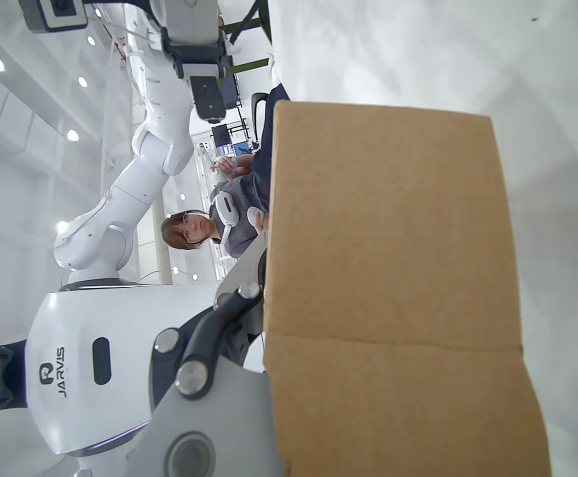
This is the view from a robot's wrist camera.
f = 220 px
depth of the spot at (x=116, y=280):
433 millimetres
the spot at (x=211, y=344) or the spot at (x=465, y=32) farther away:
The spot at (x=465, y=32)
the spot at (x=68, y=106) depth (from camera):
3666 millimetres
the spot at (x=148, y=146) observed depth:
413 millimetres
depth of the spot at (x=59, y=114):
3549 millimetres
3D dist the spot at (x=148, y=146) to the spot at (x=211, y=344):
465 millimetres
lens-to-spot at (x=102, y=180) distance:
4031 millimetres
